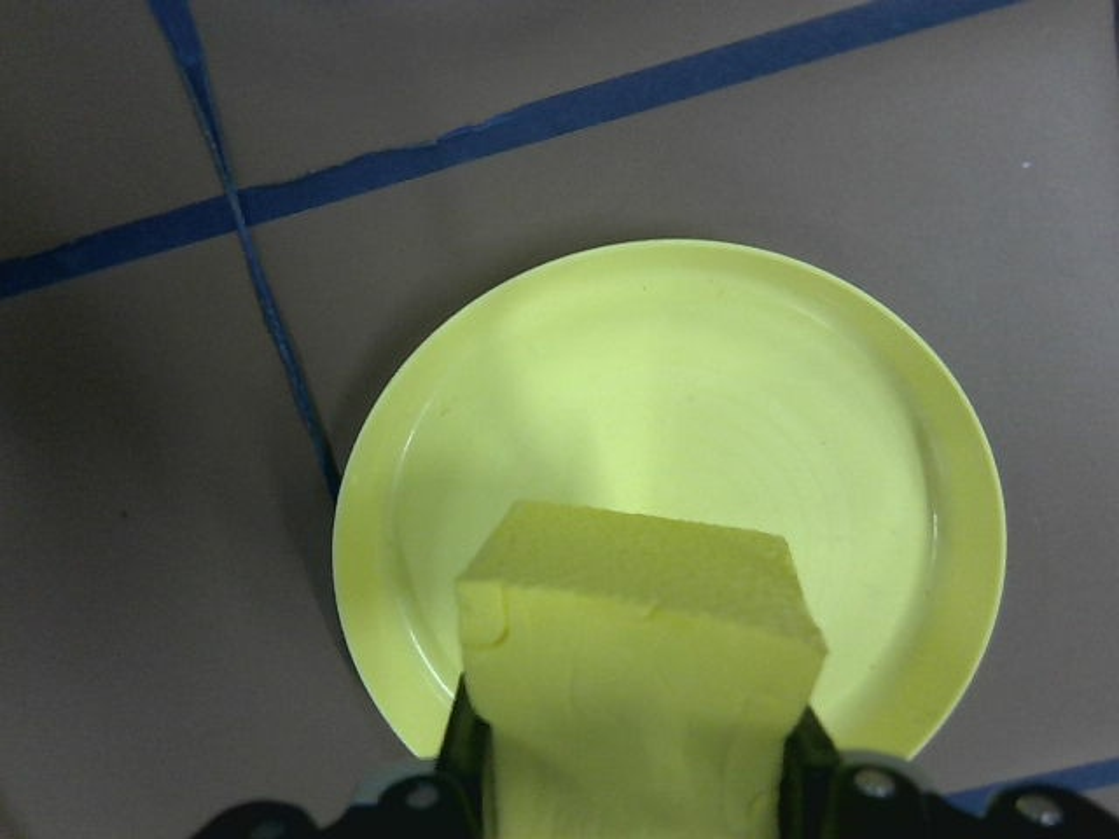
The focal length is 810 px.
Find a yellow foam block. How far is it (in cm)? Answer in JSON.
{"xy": [637, 693], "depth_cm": 13.0}
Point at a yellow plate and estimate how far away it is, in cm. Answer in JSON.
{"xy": [525, 422], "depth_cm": 24.2}
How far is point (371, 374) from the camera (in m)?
0.245
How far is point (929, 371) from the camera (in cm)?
23.0
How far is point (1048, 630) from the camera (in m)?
0.262
